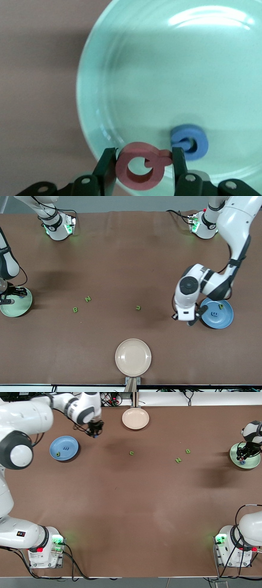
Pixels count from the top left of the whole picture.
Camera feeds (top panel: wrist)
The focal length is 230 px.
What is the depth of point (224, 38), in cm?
17.3
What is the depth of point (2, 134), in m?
0.20
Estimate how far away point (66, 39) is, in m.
0.18
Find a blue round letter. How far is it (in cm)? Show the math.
Location: (188, 141)
Edge pixels: (171, 142), (208, 142)
Size in pixels = 208 - 171 = 37 px
Actual size: about 3.0 cm
Distance = focal length * actual size / size in pixels = 230 * 3.0 / 37 = 18.6 cm
